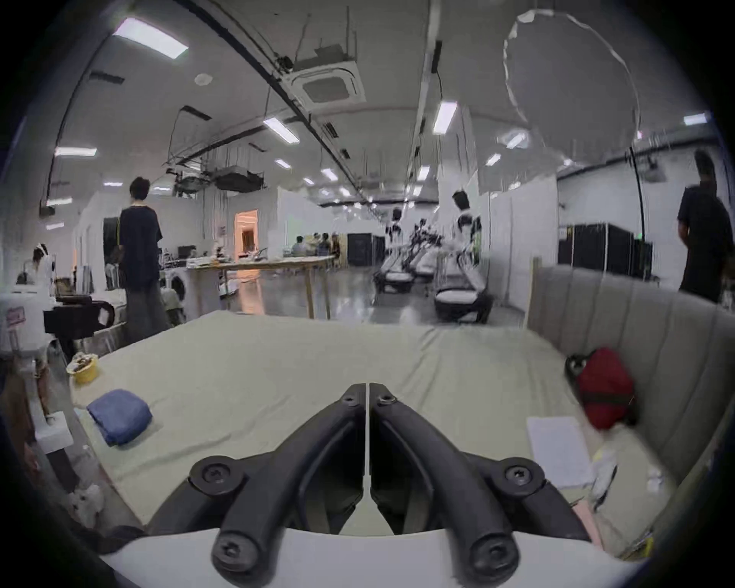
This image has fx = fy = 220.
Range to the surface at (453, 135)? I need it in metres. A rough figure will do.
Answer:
4.8
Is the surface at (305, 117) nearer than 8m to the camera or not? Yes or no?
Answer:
yes
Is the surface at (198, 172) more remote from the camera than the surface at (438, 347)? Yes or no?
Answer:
yes
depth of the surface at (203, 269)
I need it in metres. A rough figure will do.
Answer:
2.0
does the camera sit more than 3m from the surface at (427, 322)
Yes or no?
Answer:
no
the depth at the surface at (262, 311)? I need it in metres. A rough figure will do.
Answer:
3.0
